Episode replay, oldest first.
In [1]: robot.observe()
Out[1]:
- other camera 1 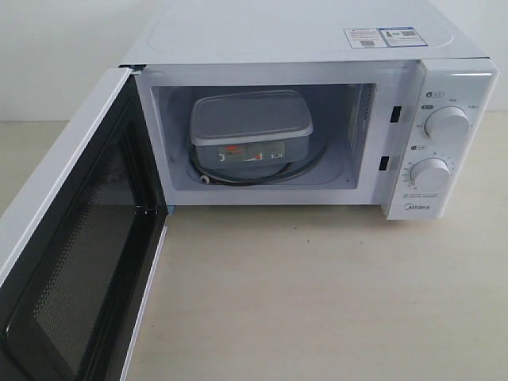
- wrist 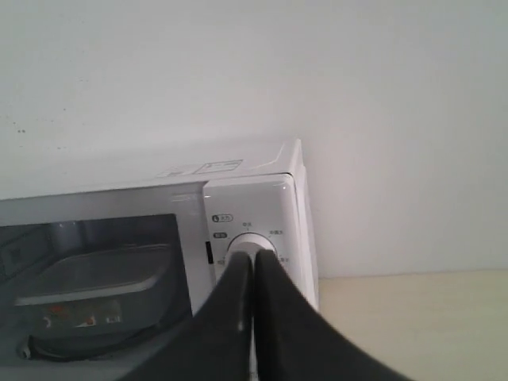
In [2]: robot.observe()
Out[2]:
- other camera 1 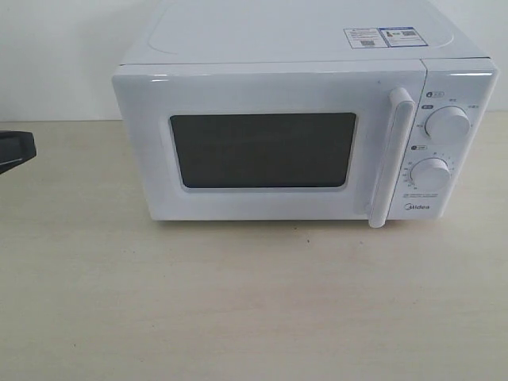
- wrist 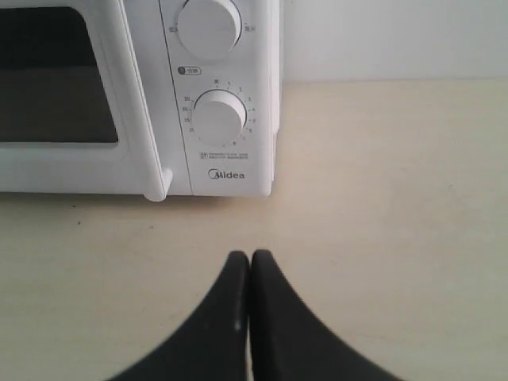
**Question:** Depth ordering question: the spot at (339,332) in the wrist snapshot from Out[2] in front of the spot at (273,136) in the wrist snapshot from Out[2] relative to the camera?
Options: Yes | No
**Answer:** Yes

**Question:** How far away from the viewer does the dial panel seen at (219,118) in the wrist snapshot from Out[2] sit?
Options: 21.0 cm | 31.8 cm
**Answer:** 31.8 cm

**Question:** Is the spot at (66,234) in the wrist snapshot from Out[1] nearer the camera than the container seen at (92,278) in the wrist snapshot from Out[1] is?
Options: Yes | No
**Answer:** No

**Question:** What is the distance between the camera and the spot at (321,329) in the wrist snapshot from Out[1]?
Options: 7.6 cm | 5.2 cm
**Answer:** 7.6 cm

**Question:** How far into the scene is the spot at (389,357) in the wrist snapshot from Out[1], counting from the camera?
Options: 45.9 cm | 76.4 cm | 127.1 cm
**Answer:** 45.9 cm

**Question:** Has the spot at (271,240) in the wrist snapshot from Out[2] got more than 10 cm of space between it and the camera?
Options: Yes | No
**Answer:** Yes

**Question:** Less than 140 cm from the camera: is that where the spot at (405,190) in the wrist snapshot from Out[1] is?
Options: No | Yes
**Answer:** Yes

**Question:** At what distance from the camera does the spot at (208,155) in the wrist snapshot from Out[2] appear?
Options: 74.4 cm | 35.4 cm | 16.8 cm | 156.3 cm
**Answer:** 35.4 cm

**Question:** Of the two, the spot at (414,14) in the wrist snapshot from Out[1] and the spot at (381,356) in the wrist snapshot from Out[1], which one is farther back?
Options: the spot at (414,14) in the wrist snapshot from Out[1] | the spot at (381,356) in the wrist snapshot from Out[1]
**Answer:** the spot at (414,14) in the wrist snapshot from Out[1]

